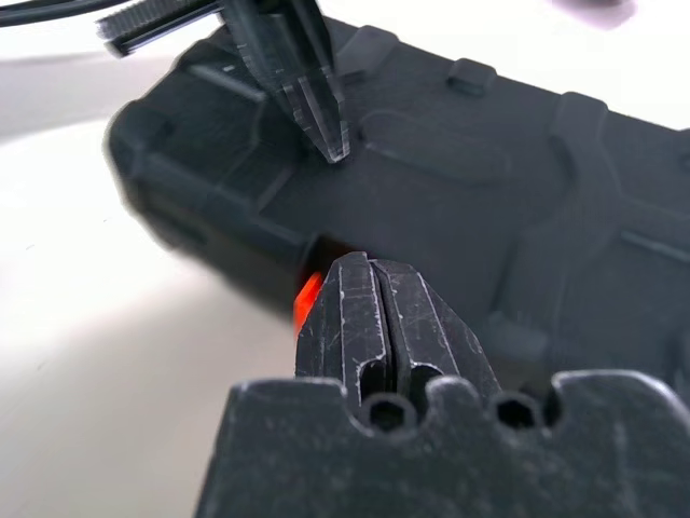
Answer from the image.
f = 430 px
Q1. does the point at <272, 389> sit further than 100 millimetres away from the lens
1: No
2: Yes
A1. 1: No

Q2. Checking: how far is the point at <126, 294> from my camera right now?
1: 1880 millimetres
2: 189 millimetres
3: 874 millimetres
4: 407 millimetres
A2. 2: 189 millimetres

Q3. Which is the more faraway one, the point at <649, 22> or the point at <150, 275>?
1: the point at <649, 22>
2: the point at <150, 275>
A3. 1: the point at <649, 22>

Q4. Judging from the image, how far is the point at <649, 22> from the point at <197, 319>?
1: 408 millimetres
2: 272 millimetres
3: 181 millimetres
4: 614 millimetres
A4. 1: 408 millimetres

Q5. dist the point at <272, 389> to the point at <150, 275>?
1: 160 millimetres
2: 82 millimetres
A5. 1: 160 millimetres

